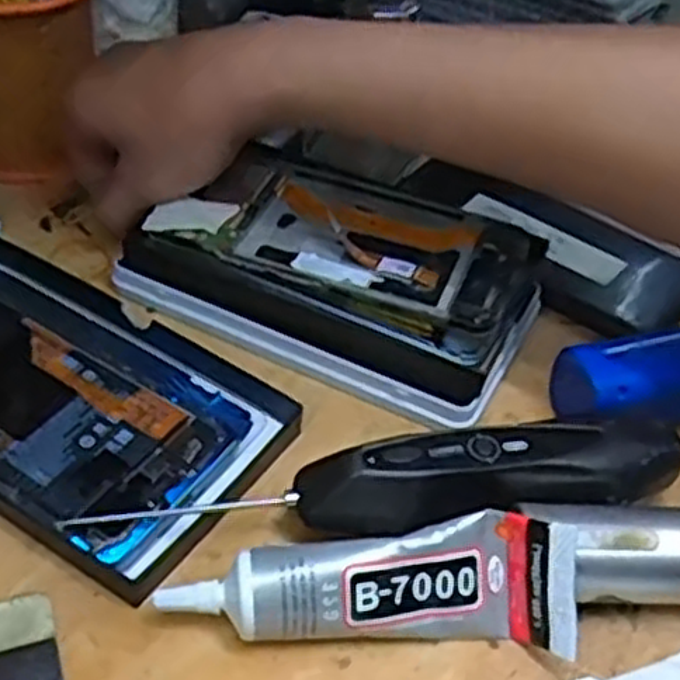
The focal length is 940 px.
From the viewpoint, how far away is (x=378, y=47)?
0.358 meters

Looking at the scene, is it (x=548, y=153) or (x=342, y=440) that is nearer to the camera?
(x=548, y=153)

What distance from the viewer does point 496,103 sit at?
13.66 inches

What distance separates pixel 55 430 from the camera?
0.357 meters

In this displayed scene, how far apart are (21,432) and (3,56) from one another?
0.196 metres

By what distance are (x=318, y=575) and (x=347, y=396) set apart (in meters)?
0.112

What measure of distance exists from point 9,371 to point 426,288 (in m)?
0.174

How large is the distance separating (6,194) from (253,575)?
27.6 cm

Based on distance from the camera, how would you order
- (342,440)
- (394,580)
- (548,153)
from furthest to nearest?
(342,440), (548,153), (394,580)

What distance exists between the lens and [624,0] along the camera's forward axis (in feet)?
1.810

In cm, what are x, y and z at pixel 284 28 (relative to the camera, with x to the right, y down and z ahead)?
(-2.2, -12.4, 37.7)

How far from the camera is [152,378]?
38.9cm

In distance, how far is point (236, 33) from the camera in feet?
1.269

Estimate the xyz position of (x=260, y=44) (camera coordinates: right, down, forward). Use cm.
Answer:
(-3.2, -11.8, 37.9)

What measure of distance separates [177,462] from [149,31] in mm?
284

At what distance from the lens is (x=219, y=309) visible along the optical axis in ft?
1.371

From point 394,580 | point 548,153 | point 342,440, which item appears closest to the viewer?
point 394,580

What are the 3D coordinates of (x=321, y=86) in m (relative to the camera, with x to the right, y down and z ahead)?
(-0.007, -0.098, 0.368)

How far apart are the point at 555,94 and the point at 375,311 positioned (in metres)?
0.114

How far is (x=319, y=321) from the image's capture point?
40.8cm

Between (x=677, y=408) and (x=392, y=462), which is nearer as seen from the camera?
(x=392, y=462)

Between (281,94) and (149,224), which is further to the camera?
(149,224)

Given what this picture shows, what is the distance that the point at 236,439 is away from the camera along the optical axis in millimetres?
367
